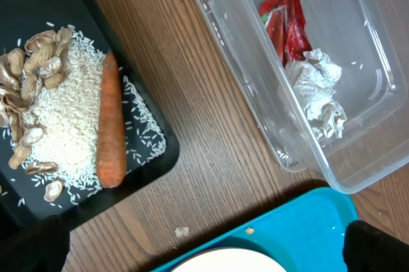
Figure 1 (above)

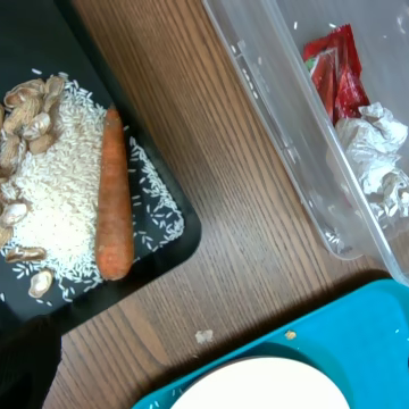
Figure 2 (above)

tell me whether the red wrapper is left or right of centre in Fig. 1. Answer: right
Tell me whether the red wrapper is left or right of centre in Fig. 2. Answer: right
